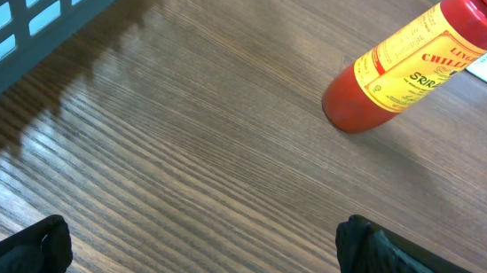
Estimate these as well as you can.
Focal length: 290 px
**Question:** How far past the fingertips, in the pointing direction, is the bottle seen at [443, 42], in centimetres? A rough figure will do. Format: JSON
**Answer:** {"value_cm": 13}

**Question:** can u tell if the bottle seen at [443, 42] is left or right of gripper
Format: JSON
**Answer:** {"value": "right"}

